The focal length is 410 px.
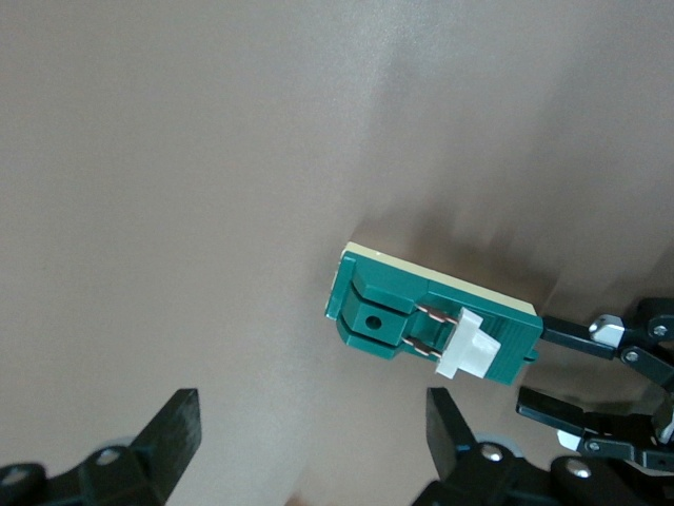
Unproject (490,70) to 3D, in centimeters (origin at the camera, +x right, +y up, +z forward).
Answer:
(7.6, 9.4, 20.5)

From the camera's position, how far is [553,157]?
0.700 feet

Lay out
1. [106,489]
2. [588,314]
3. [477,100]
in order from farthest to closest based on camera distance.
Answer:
[588,314], [477,100], [106,489]

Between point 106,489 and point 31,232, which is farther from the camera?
point 31,232

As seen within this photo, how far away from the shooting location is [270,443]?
0.33 m

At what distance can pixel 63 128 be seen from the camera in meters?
0.27

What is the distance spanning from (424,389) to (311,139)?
182 mm

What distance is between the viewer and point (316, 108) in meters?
0.23

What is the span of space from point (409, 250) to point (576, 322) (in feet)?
0.36

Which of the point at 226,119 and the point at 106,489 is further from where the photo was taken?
the point at 226,119

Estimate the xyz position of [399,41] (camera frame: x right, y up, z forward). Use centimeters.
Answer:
(3.1, 11.0, 20.9)

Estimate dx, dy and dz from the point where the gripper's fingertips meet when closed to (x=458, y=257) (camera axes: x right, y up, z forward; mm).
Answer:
(82, 58, 79)

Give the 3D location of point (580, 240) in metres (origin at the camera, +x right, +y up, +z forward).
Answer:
(0.134, 0.008, 0.225)

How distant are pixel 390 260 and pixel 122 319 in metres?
0.22

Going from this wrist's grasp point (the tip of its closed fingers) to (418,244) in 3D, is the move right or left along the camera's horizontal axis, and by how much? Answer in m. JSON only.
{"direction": "right", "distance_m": 0.058}

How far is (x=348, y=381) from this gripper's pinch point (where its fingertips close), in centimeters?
13.3

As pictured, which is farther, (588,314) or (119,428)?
(119,428)

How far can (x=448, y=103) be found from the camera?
21.5cm

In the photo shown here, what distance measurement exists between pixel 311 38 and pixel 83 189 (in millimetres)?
189

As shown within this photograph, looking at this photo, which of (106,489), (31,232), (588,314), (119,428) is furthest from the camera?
(119,428)

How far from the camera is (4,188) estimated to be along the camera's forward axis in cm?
29.6

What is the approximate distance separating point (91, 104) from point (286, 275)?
0.17 metres

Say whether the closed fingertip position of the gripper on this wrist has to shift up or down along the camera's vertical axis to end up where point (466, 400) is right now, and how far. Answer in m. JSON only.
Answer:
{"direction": "down", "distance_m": 0.040}

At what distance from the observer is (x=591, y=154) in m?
0.21

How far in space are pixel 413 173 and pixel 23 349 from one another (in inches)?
14.35

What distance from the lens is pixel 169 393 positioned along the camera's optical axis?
33.4cm

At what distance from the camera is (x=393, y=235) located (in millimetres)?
246
